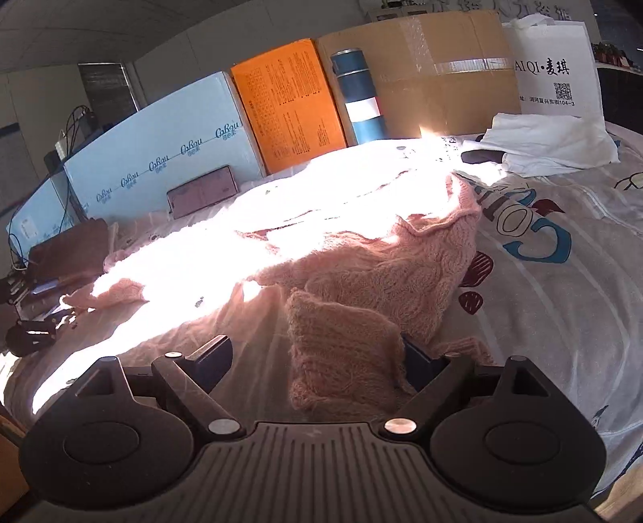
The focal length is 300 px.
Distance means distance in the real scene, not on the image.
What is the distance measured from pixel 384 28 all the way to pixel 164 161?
1.821 feet

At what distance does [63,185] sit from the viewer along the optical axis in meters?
0.591

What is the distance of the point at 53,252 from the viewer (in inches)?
19.10

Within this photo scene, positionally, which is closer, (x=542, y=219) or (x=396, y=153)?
(x=542, y=219)

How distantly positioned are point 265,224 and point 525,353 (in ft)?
0.970

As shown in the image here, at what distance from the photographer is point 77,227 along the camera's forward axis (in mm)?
556

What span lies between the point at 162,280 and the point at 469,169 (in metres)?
0.408

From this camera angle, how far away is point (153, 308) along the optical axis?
0.962ft

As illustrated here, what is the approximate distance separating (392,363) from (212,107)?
2.061 ft

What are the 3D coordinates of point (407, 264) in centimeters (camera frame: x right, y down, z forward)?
(6.5, -0.2, 19.5)

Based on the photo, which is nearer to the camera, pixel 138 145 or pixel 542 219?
pixel 542 219

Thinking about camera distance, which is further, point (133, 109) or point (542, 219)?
point (133, 109)

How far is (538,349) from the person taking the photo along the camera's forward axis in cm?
12.1

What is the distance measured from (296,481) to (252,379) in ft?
0.429

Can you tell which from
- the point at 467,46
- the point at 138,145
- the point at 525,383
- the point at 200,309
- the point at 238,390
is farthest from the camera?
the point at 138,145

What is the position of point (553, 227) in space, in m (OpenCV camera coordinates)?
(0.182, -0.030, 0.170)

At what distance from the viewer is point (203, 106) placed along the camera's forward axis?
0.548m

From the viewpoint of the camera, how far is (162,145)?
0.570 metres

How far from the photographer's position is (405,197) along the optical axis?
0.289 m

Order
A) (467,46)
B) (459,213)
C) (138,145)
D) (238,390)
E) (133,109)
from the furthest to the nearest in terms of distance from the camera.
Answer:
(133,109) > (138,145) > (467,46) > (459,213) > (238,390)

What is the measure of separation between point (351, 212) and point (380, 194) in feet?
0.142

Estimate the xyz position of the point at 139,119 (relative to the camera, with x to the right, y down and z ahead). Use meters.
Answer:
(-0.383, -0.332, 0.530)

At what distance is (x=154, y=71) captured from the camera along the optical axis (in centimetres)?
321.2
